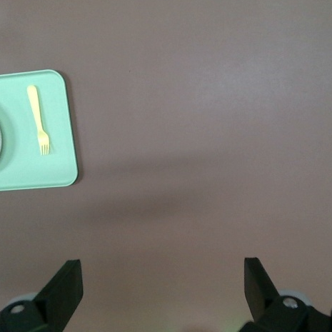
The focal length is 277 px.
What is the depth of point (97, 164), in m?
0.64
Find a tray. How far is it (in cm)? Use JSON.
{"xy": [23, 172], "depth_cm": 65.6}
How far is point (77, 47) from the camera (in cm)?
60.3
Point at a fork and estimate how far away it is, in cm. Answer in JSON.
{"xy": [37, 117], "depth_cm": 63.0}
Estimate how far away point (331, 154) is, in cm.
59.9
